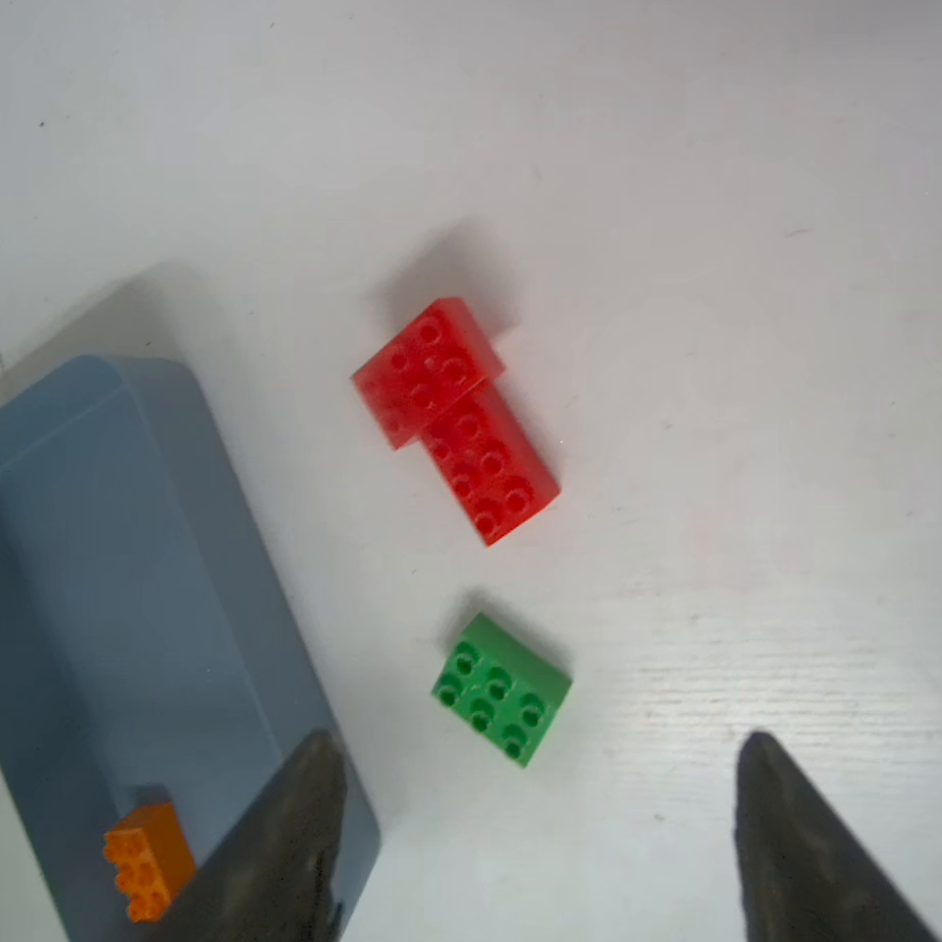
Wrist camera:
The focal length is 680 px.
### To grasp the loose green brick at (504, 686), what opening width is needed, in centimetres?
4.7

